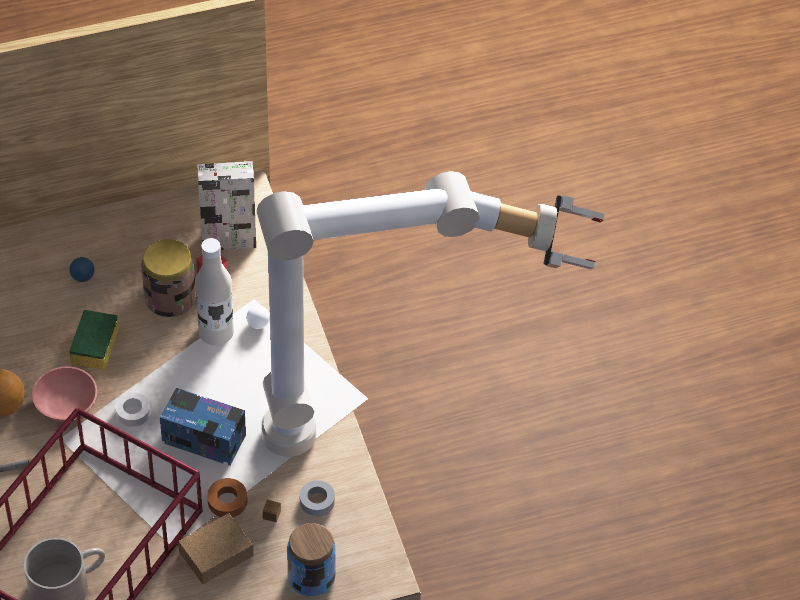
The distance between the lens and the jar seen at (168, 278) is 3.86 m.
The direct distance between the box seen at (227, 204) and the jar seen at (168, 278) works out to 0.18 m.
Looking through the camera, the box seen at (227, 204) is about 3.94 m away.
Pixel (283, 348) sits 3.57 m from the camera.
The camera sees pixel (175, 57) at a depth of 3.86 m.
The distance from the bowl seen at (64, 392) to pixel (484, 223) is 0.79 m.
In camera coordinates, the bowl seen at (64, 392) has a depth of 3.84 m.
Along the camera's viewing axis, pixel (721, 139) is 5.28 m out.
